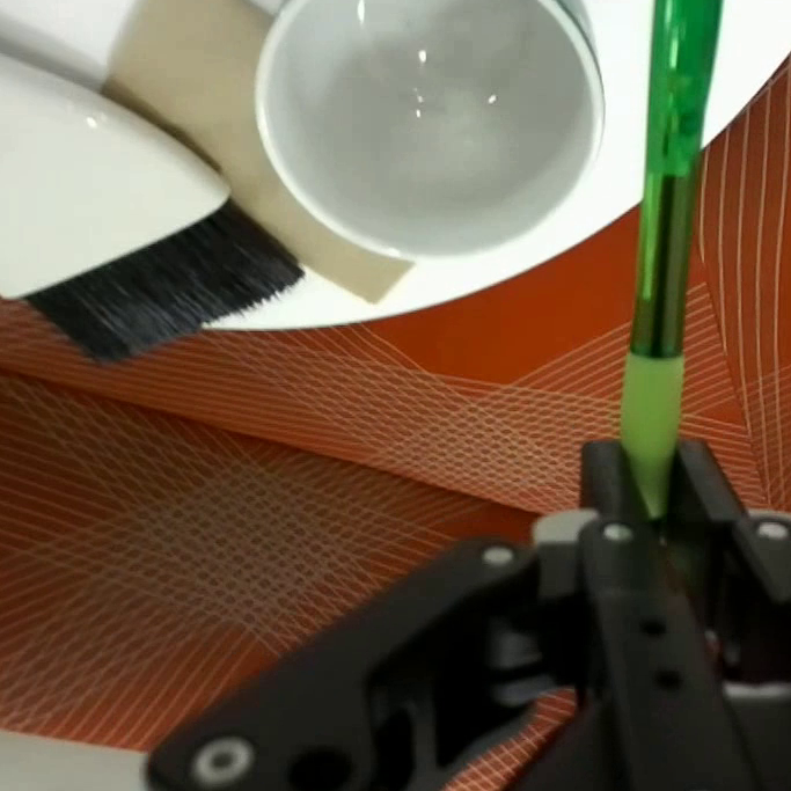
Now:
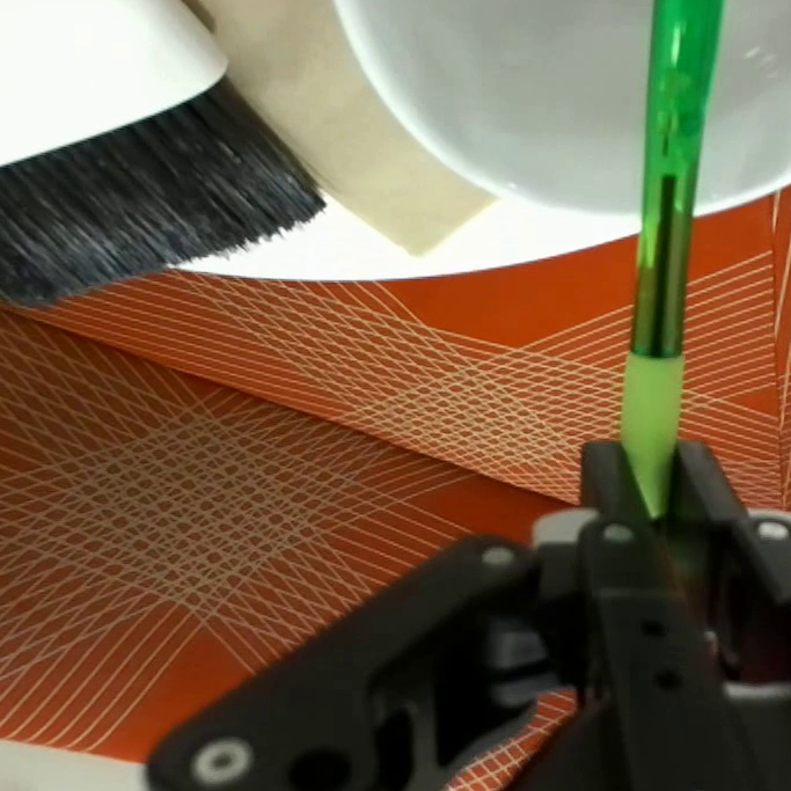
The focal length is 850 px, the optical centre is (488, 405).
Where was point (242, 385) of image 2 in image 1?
[280, 438]
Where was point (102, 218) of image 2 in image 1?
[159, 297]
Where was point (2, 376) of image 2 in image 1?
[84, 444]
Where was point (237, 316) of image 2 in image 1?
[270, 377]
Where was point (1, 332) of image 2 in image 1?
[81, 409]
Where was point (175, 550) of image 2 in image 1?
[232, 578]
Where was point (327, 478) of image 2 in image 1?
[358, 512]
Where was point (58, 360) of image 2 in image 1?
[128, 428]
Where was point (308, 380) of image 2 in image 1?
[334, 429]
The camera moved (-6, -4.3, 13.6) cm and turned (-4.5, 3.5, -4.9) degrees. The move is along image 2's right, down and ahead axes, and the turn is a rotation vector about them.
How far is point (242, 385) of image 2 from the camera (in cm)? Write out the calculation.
Same point in image 1: (280, 438)
Lens distortion: small
With the camera's turn undone = (280, 438) rotated by (4.5, -3.5, 4.9) degrees = (225, 351)
Disparity in y = 351 − 385 = -34 px
Pixels from centre = 351 − 405 = -54 px
Depth = (focal length × move down − pixels from centre × move ahead) / disparity = (850 × (-4.3) − (-54) × 13.6) / (-34) = (-3655 − (-734.4)) / (-34) = -2920.6 / (-34) = 85.9 cm
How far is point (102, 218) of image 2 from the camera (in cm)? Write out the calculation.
Same point in image 1: (159, 297)
Lens distortion: small
With the camera's turn undone = (159, 297) rotated by (4.5, -3.5, 4.9) degrees = (106, 193)
Disparity in y = 193 − 218 = -25 px
Pixels from centre = 193 − 405 = -212 px
Depth = (focal length × move down − pixels from centre × move ahead) / disparity = (850 × (-4.3) − (-212) × 13.6) / (-25) = (-3655 − (-2883.2)) / (-25) = -771.8 / (-25) = 30.9 cm
